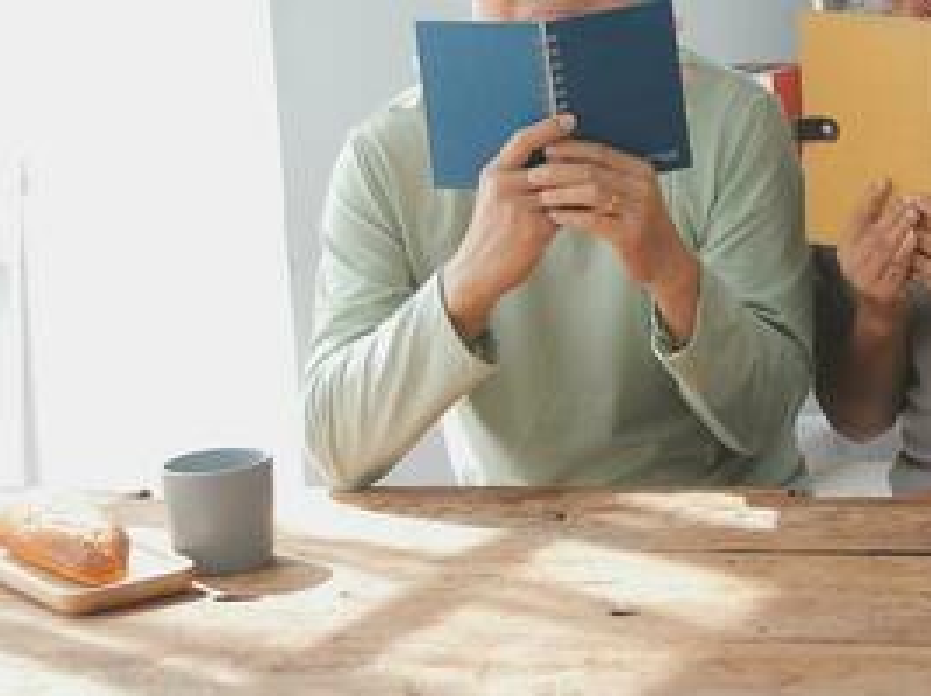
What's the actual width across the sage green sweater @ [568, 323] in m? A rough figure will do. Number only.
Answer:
0.5
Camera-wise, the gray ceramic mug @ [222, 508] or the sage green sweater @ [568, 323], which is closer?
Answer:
gray ceramic mug
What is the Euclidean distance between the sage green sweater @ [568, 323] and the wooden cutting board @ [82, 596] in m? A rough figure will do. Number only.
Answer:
0.7
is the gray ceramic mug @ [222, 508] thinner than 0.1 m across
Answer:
yep
